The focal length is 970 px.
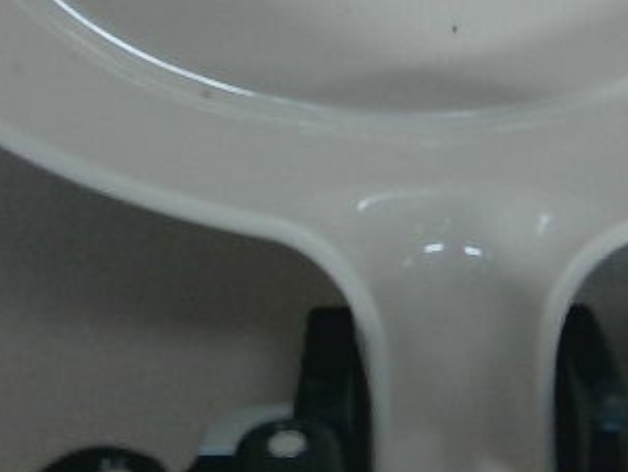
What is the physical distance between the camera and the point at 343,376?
0.427ft

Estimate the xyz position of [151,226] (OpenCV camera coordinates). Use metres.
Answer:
(-0.033, -0.002, 0.202)

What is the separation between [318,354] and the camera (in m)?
0.136

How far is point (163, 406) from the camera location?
20.4 cm

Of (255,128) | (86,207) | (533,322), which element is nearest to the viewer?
(533,322)

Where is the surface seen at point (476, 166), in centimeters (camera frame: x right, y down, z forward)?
(2.8, -1.2, 16.3)

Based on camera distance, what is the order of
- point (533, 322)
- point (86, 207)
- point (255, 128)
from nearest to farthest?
point (533, 322), point (255, 128), point (86, 207)

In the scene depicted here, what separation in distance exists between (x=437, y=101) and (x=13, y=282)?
0.093 metres

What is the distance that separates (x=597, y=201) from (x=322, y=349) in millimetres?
50

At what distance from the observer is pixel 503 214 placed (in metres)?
0.150

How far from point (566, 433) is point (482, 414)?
1.4 cm

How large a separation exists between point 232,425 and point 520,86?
0.097 m

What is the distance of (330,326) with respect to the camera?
0.467 feet

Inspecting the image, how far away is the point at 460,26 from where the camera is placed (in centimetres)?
18.3

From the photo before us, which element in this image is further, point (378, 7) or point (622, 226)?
point (378, 7)

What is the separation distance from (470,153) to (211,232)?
61 mm

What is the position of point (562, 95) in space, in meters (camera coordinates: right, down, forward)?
(0.048, -0.027, 0.184)

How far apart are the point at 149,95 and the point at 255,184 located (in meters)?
0.034

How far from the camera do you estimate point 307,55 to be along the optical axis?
184 mm

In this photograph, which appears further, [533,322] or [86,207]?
[86,207]

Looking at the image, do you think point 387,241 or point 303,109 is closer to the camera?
point 387,241

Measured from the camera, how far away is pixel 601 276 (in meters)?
0.203

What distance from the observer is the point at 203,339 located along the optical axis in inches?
7.98
